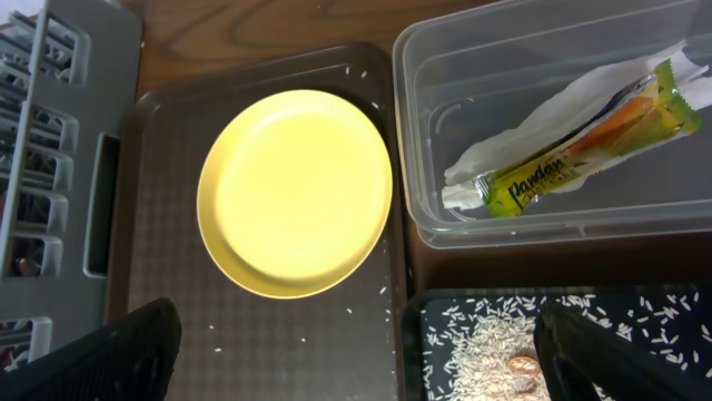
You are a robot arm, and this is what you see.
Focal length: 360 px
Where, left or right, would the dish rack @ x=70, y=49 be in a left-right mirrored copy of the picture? Right
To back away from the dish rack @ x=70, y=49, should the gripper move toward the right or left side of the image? Right
